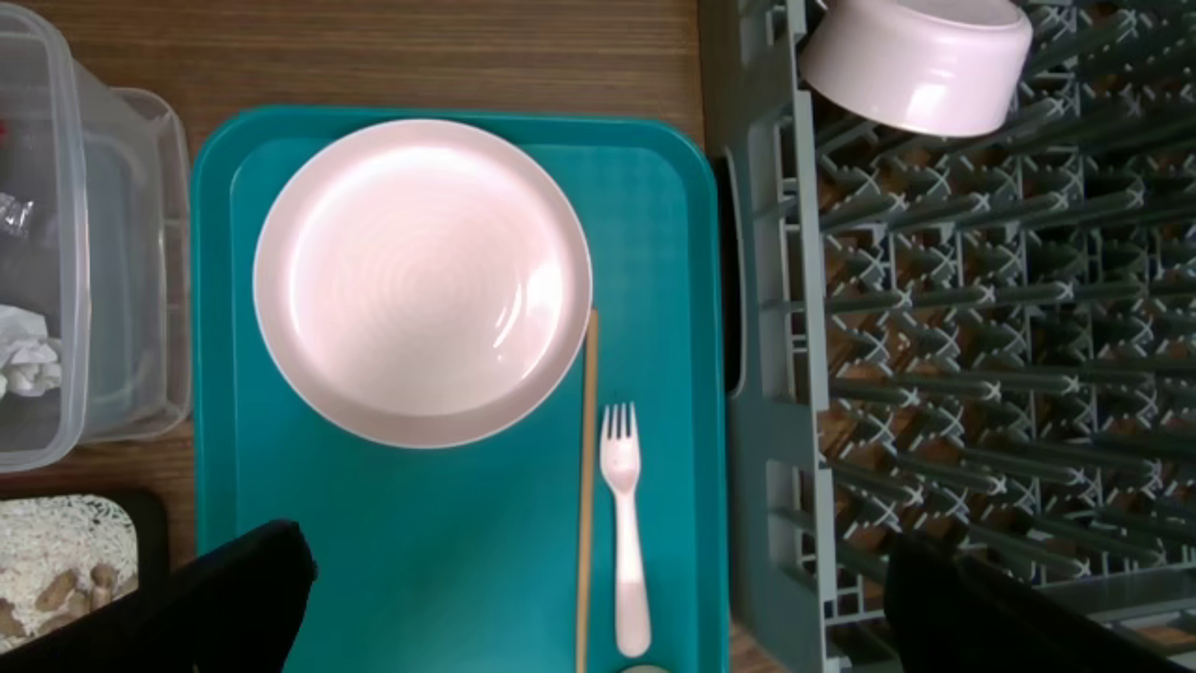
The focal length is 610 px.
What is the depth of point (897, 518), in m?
0.405
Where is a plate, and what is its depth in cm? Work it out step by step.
Location: (425, 281)
Edges: (255, 284), (591, 284)
Span in the image = 591 - 255 = 336 px
Real span ≈ 18.6 cm
Depth = focal length · real span / span in the image = 610 · 18.6 / 336 = 33.8 cm
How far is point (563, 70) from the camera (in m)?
0.382
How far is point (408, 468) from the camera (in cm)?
35.9
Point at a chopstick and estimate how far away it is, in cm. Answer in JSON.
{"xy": [591, 329], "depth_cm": 37.6}
